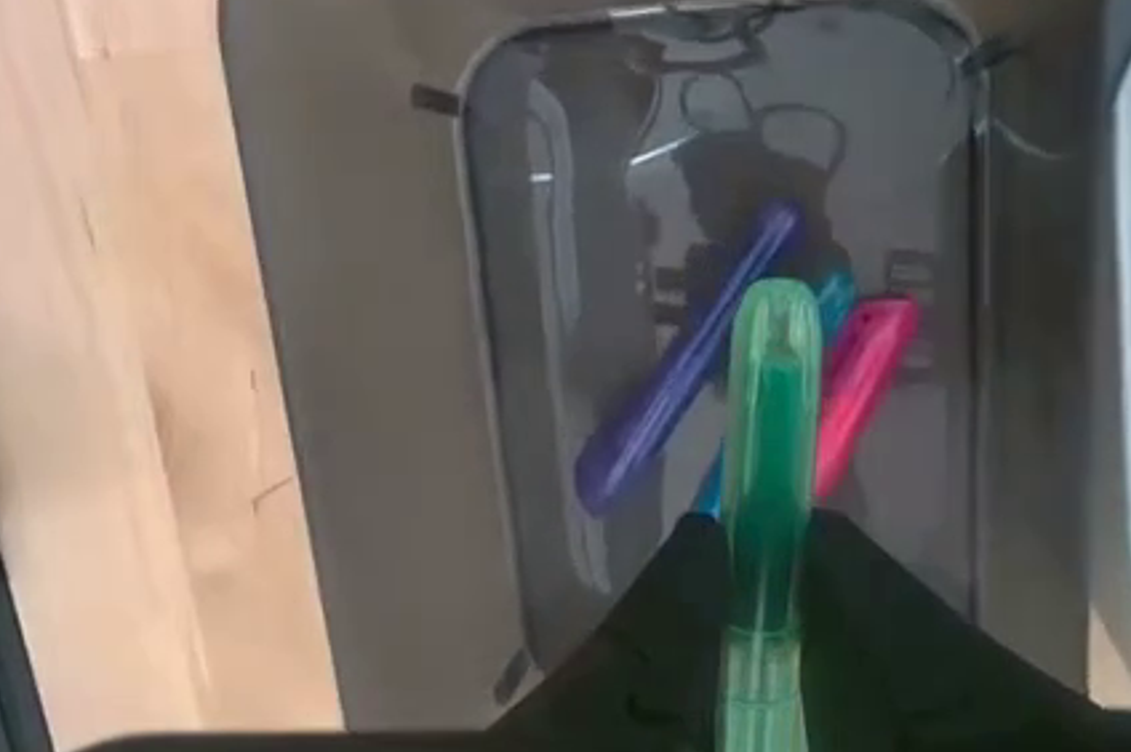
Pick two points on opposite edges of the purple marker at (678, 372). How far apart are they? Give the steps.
Physical size: about 8.6 cm
Edge pixels: (582, 500), (800, 213)
Size in pixels = sqrt((800 - 582)^2 + (500 - 213)^2) = 360 px
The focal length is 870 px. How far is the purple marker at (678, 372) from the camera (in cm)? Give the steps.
Distance from the camera = focal length * physical size / size in pixels = 870 * 8.6 / 360 = 20.8 cm
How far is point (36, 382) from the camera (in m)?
0.232
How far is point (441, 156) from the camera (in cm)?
19.7
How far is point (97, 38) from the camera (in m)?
0.209
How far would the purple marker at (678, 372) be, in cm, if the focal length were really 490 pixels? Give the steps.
Distance from the camera = focal length * physical size / size in pixels = 490 * 8.6 / 360 = 11.7 cm
